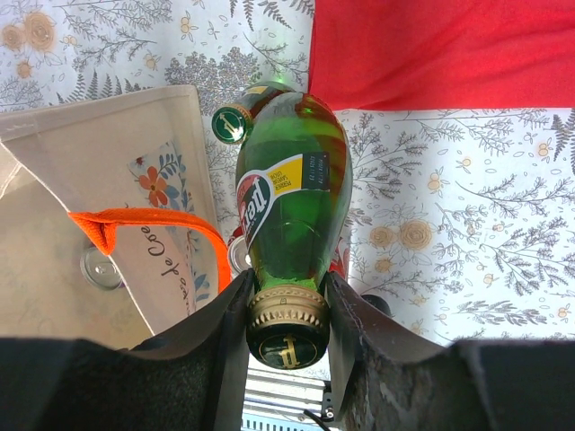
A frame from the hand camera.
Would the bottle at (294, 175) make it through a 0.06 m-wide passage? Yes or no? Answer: Yes.
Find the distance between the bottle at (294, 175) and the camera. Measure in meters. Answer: About 0.159 m.
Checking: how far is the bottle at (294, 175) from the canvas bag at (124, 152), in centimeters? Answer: About 21.6 cm.
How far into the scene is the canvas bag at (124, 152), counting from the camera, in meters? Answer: About 0.311 m.
